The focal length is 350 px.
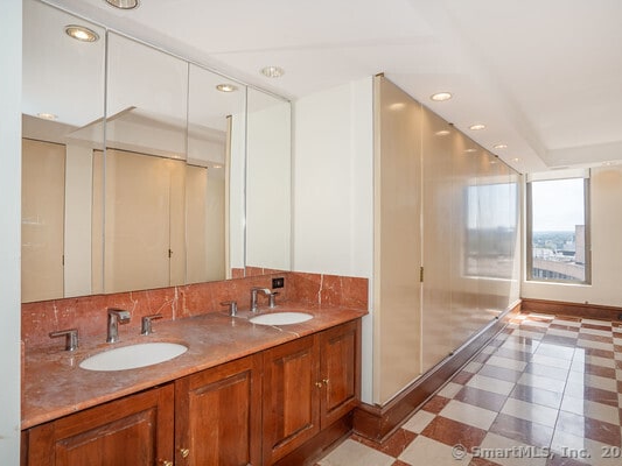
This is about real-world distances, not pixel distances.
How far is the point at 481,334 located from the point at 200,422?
365 centimetres

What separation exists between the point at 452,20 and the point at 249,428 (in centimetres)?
237

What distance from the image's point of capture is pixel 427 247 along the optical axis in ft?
9.74

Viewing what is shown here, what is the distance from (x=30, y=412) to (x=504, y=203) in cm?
563

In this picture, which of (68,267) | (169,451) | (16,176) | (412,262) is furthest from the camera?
(412,262)

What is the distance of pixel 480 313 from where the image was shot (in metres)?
4.19

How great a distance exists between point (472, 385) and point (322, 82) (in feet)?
9.44

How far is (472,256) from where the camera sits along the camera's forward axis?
3935mm

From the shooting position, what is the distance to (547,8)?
1.93 meters

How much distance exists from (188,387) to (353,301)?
1317mm

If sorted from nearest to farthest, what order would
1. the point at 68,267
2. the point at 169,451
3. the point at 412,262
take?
1. the point at 169,451
2. the point at 68,267
3. the point at 412,262

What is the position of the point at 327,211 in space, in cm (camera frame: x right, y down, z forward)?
(12, -16, 259)

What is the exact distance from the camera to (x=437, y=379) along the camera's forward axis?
9.99ft

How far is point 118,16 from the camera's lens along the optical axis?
5.44ft

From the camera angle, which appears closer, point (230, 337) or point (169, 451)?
point (169, 451)

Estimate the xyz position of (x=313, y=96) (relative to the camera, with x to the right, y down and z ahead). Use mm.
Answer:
(14, -1036, 2670)

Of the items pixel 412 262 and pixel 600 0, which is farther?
pixel 412 262

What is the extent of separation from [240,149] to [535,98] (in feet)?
8.60

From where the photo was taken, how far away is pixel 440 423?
2.57 meters

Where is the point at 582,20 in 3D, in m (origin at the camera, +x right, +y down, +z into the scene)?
(1.53, -1.20, 2.05)

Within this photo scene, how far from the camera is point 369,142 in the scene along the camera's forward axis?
237cm

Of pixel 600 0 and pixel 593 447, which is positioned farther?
pixel 593 447

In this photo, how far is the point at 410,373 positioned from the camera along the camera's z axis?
107 inches
